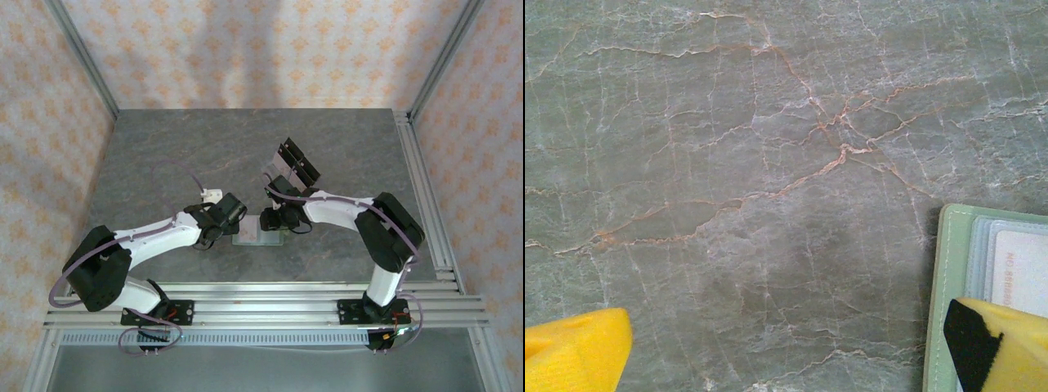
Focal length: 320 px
Compared with the jaws, is the card at (1025, 273) on the left or the right?
(A) right (B) left
(A)
